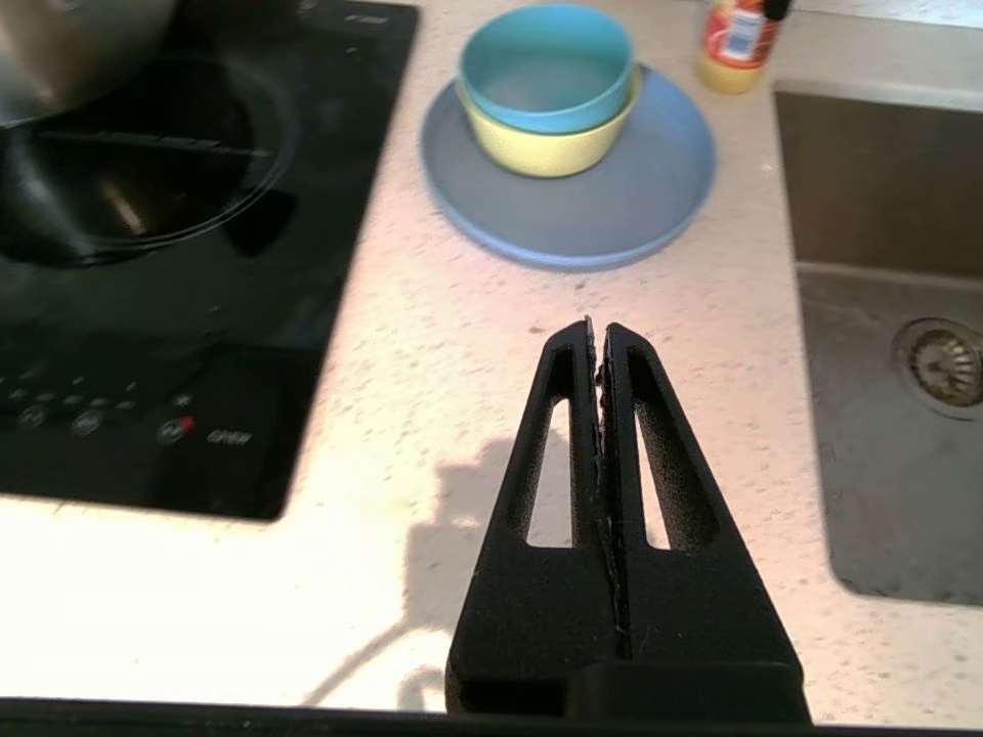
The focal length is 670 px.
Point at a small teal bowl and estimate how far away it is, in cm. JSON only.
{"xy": [549, 54], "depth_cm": 45.0}
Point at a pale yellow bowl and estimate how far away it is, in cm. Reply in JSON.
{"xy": [540, 155], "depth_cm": 43.0}
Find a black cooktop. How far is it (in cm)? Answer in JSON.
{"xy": [112, 244], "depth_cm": 41.7}
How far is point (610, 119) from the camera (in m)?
0.426
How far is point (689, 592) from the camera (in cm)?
8.3
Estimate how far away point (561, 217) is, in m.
0.441
